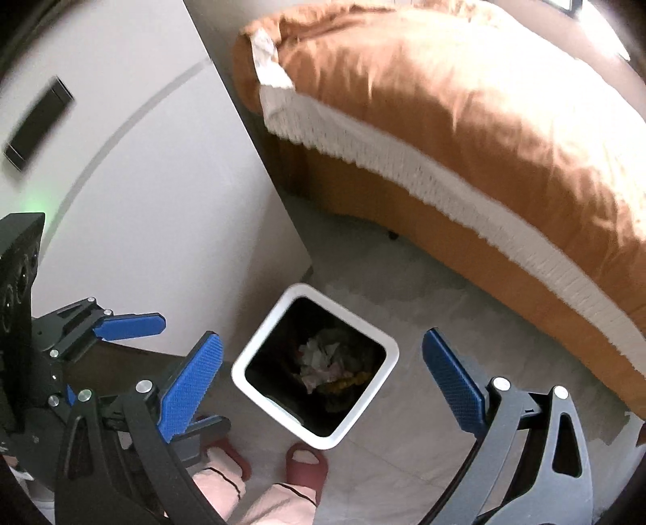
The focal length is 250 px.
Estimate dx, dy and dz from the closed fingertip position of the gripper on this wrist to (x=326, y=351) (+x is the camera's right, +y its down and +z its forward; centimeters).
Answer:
(0.8, 17.2, 45.1)

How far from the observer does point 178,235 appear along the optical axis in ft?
0.864

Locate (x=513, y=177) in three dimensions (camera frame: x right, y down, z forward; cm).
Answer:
(23.7, -10.9, 22.5)

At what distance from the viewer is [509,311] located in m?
0.576

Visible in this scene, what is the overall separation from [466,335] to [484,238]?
1.246 feet

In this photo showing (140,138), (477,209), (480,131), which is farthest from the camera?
(477,209)

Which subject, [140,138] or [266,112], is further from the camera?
[266,112]

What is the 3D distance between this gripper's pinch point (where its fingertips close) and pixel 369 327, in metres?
0.245

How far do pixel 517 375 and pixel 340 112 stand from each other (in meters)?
0.785

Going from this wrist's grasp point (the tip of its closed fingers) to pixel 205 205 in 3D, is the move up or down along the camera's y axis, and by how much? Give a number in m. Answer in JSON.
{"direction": "up", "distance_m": 0.112}

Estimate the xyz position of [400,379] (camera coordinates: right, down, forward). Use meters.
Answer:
(0.203, 0.296, 0.576)

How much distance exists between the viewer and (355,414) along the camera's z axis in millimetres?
311

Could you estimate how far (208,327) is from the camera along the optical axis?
40.5 centimetres

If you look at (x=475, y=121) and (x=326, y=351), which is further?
(x=326, y=351)

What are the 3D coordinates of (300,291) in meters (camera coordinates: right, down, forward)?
(-0.035, 0.041, 0.401)

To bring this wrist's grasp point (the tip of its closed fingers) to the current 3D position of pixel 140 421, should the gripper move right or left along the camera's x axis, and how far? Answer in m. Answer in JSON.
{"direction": "left", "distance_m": 0.054}

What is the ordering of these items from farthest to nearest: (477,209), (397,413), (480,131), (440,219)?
(397,413) > (440,219) > (477,209) > (480,131)

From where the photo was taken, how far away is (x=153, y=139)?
0.173m

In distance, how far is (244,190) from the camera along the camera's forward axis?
0.320m

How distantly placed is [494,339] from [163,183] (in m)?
0.799

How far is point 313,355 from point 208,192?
453 millimetres

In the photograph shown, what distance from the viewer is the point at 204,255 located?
0.319m

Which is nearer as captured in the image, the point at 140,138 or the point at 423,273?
the point at 140,138

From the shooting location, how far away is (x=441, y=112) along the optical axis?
0.241 metres

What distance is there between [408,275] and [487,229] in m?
0.387

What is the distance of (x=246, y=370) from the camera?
0.374 meters

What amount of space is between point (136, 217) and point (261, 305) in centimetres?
36.5
